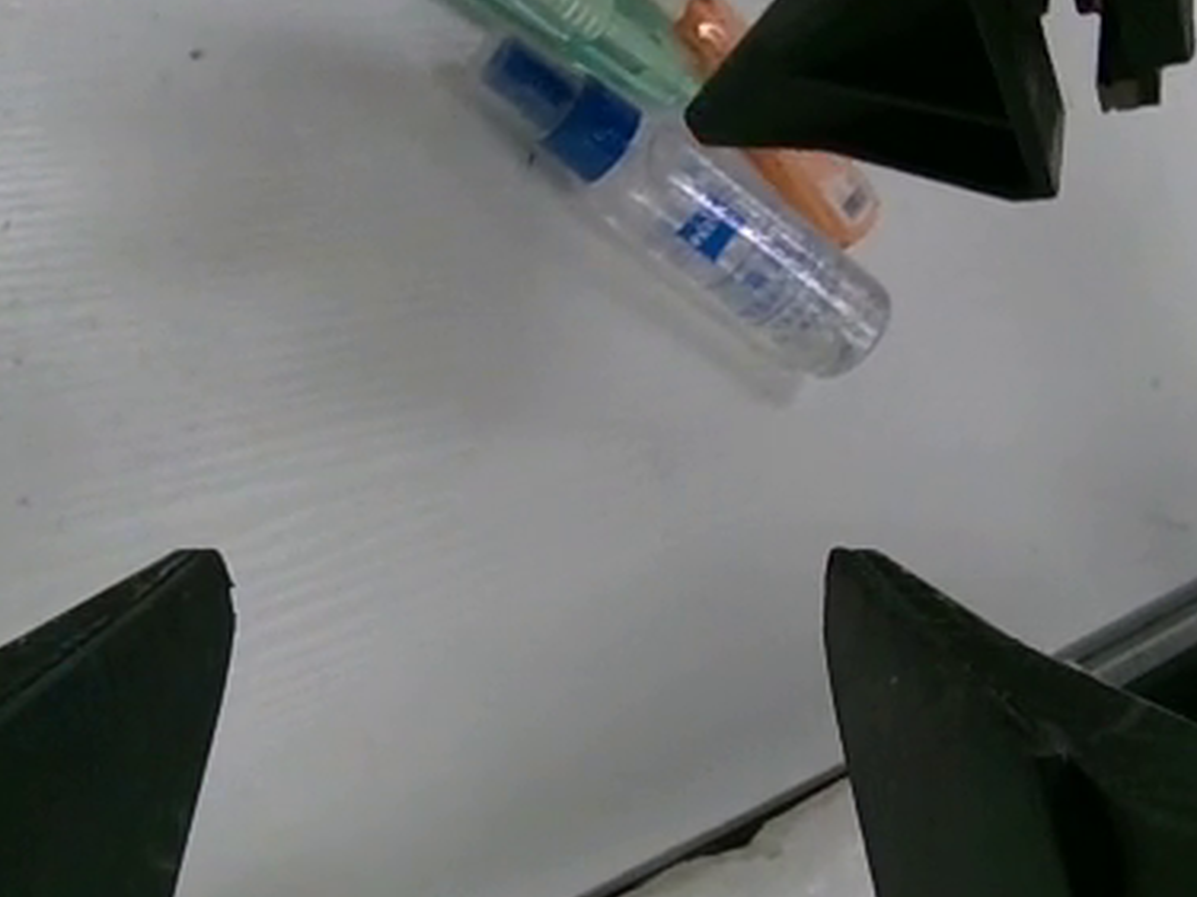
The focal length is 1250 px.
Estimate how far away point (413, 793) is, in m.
0.28
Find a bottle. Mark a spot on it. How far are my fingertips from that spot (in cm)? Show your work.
Where the fingertips would meet: at (518, 575), depth ≈ 14.9 cm
Bottle: at (691, 205), depth ≈ 32.6 cm
Ahead = object depth − fingertip depth = 32.6 − 14.9 = 17.7 cm
Right of the fingertips ≈ 3.8 cm
Down from the fingertips ≈ -7.7 cm
Total distance = √(ahead² + right² + down²) = √(17.7² + 3.8² + (-7.7)²) = 19.7 cm
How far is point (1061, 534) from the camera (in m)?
0.42
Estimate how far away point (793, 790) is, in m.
0.34
